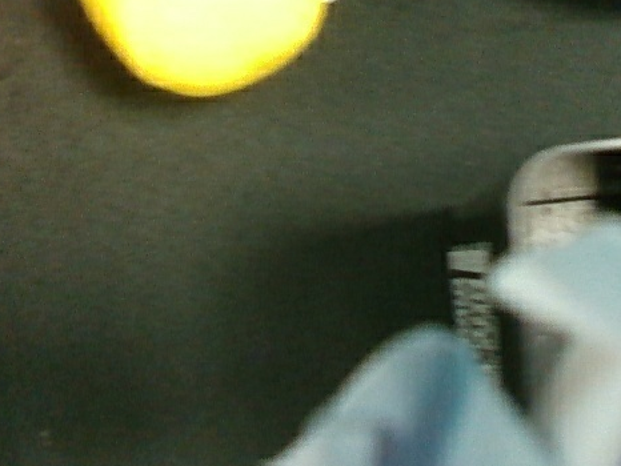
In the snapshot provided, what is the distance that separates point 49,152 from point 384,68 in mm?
113

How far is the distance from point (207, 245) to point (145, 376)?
0.156ft

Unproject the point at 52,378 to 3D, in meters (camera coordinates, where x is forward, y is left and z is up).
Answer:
(0.271, 0.085, -0.048)

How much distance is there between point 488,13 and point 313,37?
0.058 meters

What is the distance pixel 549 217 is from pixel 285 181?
87mm

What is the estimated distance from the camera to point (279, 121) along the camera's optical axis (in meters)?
0.270

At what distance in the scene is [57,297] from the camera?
27.2 cm

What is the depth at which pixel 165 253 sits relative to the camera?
271 millimetres

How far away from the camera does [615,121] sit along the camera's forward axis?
26.3 centimetres

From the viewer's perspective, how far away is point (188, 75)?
226 millimetres

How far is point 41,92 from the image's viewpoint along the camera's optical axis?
0.900ft

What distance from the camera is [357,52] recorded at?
0.882 feet

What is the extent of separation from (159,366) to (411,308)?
85 mm

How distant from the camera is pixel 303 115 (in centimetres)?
26.9

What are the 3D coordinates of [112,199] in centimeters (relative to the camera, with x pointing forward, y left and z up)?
(27.2, 6.5, 1.1)

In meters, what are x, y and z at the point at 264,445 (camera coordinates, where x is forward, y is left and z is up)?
(0.266, 0.015, -0.070)

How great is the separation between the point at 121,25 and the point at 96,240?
0.264ft

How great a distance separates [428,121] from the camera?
26.7 cm
